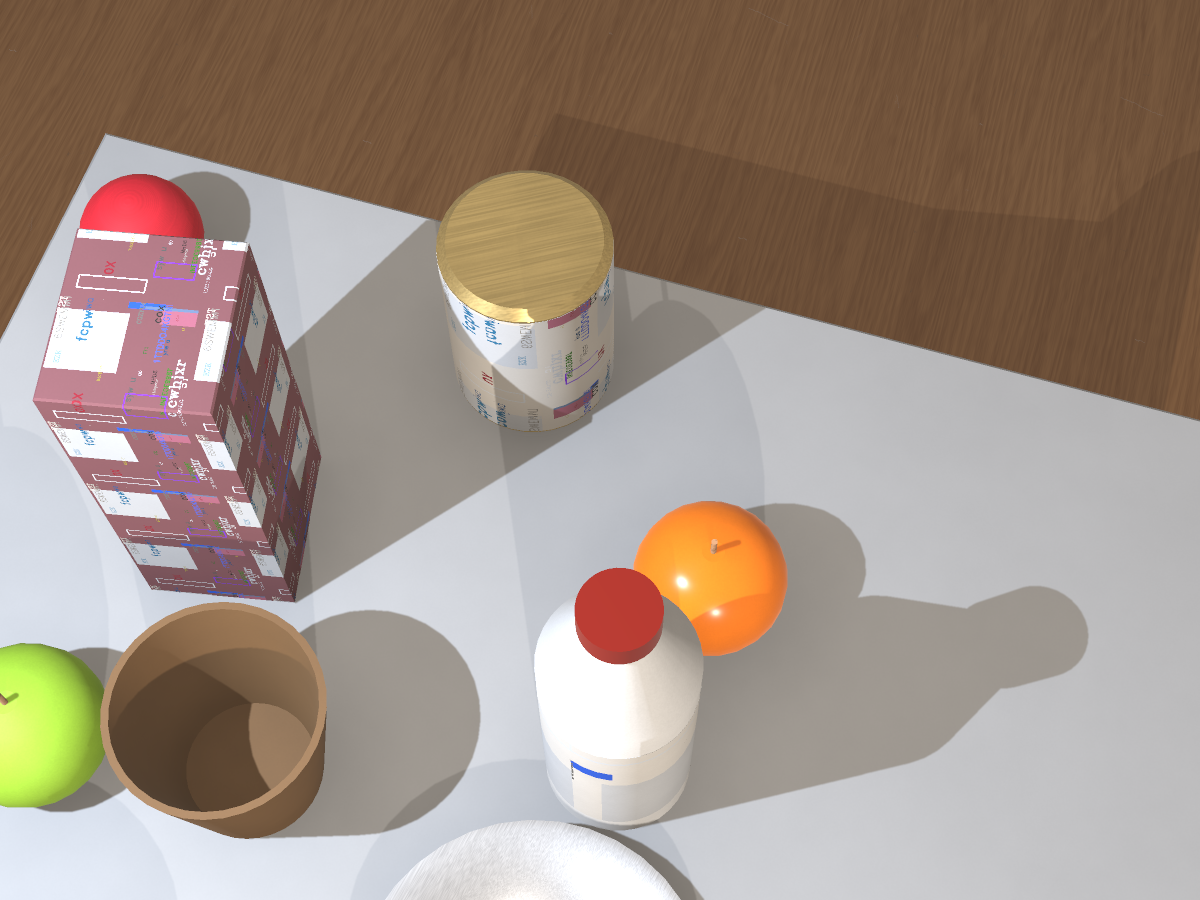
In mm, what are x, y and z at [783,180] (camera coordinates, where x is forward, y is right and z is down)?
(1672, 167, -245)

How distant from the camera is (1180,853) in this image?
0.76 meters

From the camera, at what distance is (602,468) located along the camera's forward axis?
2.742ft

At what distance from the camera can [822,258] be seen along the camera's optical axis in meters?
1.64

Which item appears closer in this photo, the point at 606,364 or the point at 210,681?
the point at 210,681

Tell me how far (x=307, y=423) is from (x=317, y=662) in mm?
133

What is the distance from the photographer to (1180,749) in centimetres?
77.8

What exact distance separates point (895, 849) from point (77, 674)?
343mm

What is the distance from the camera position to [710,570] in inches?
29.52

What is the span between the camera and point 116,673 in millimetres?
707

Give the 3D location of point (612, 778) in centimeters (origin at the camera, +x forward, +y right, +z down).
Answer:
(69.1, 0.5, 12.4)

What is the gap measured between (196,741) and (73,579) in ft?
0.32

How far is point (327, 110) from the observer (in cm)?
170.9

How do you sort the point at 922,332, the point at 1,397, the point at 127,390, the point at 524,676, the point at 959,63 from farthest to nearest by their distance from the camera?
1. the point at 959,63
2. the point at 922,332
3. the point at 1,397
4. the point at 524,676
5. the point at 127,390

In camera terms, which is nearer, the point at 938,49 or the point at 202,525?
the point at 202,525

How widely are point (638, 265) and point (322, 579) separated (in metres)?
0.86

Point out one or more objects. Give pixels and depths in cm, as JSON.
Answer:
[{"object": "cup", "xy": [219, 719], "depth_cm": 78.2}, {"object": "box", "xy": [182, 412], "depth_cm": 64.2}]

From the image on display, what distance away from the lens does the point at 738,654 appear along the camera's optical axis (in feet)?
2.62
